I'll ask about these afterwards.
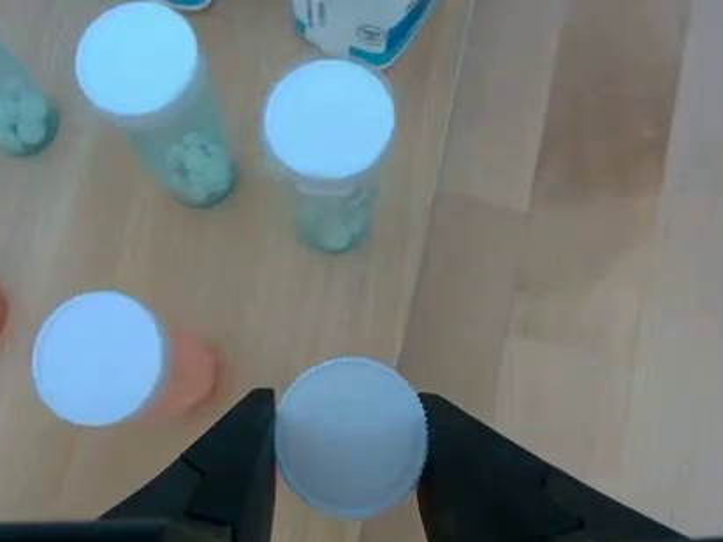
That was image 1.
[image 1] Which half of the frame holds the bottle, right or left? Left
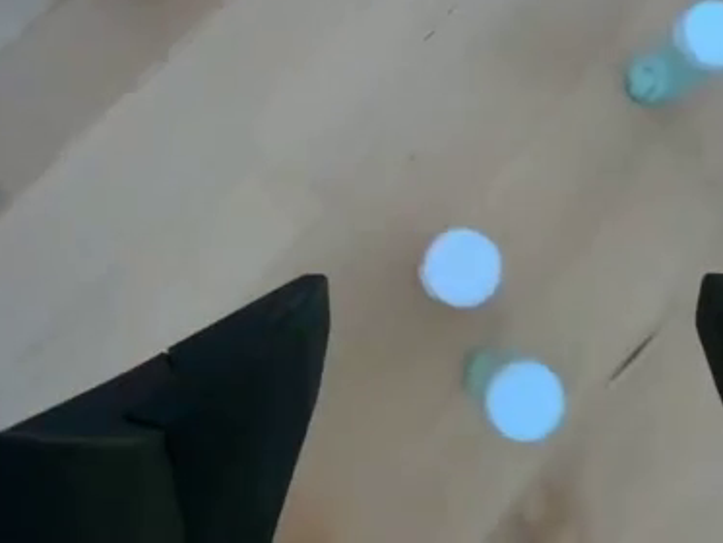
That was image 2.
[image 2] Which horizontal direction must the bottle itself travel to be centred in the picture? Left
